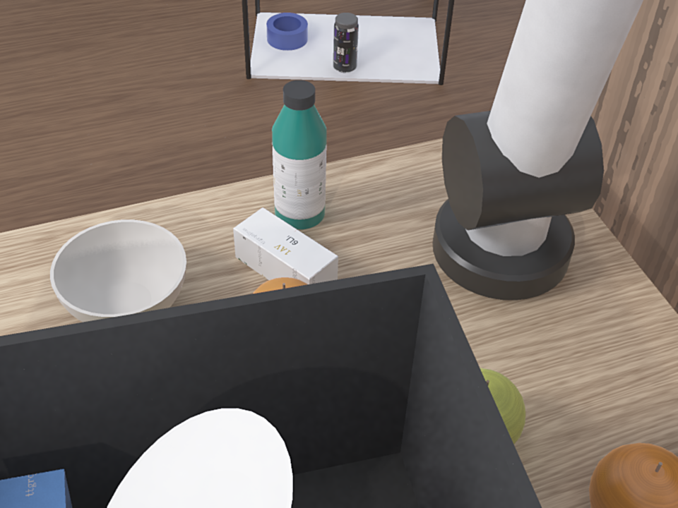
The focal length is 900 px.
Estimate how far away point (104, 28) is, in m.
2.496
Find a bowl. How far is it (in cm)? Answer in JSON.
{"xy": [119, 270], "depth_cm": 87.2}
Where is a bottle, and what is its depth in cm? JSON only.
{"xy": [299, 158], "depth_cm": 86.2}
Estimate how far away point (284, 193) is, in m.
0.900
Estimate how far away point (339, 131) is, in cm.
220.6
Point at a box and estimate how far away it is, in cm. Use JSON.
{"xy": [282, 250], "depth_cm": 85.0}
